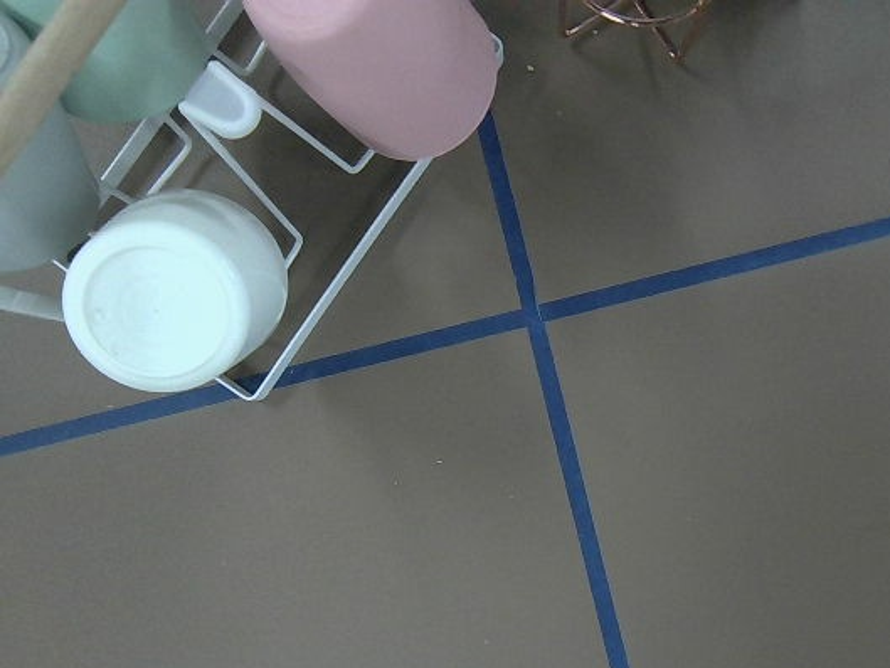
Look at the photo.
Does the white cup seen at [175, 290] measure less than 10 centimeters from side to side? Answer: Yes
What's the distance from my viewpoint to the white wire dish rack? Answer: ~28.1 centimeters
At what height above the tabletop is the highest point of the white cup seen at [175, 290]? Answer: ~16.6 centimeters
